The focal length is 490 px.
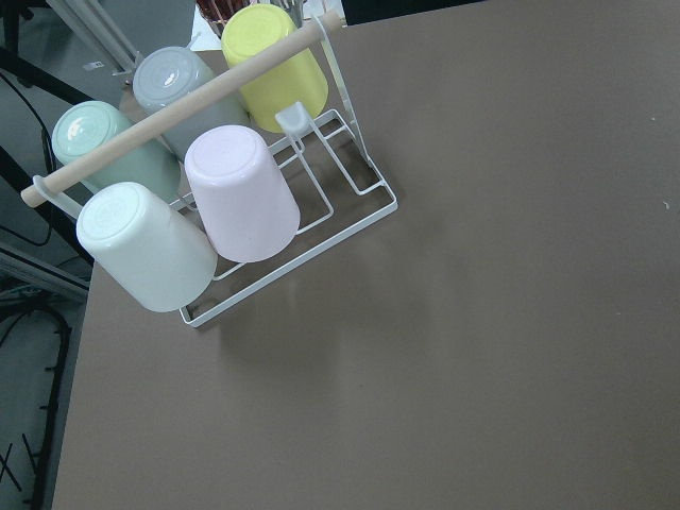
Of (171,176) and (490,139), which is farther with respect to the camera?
(490,139)

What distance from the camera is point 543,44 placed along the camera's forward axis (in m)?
0.49

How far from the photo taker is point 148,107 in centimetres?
36.3

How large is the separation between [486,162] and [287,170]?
19.6 centimetres

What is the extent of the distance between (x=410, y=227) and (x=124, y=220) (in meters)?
0.24

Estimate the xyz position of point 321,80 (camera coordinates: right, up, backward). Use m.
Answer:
(-0.016, 0.150, -0.419)

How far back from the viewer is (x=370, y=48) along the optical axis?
0.54 meters

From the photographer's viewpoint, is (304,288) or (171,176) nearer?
(171,176)

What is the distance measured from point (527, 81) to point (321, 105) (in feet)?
0.69

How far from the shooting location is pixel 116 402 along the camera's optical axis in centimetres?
45.6

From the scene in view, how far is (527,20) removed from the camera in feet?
1.67

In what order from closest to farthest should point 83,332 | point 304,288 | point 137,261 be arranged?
point 137,261, point 304,288, point 83,332

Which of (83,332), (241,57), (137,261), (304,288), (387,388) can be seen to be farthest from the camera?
(83,332)

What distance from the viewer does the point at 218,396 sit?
17.19 inches

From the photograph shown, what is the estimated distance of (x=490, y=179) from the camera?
455 millimetres

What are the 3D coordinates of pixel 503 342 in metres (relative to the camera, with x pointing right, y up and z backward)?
(0.132, -0.069, -0.401)

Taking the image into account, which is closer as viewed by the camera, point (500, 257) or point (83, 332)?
point (500, 257)

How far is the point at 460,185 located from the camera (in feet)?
1.51

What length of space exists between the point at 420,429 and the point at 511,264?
0.16 m

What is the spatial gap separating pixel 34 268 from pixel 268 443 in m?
1.02

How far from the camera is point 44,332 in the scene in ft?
4.47

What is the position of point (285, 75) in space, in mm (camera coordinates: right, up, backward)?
(-42, 140, -380)

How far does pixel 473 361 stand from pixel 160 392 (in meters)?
0.28
